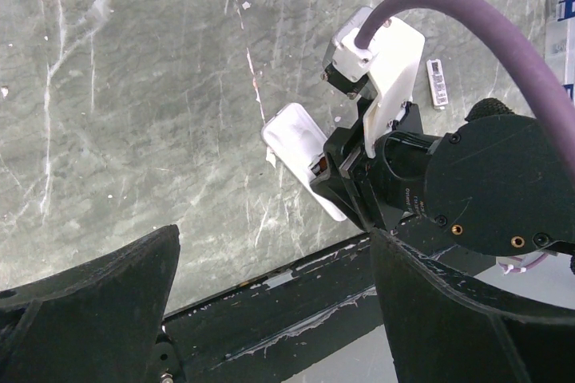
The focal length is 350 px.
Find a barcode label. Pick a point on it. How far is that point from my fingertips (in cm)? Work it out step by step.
Where the fingertips would meet: pixel (273, 234), depth: about 14.9 cm
Barcode label: pixel (435, 68), depth: about 42.1 cm
Ahead = object depth - fingertip depth = 42.1 - 14.9 = 27.2 cm
Right of the fingertips: about 18.8 cm
Down from the fingertips: about -17.2 cm
Total distance = sqrt(ahead^2 + right^2 + down^2) = sqrt(27.2^2 + 18.8^2 + (-17.2)^2) = 37.3 cm
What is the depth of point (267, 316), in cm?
35.9
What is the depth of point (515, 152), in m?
0.129
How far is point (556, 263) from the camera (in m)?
0.595
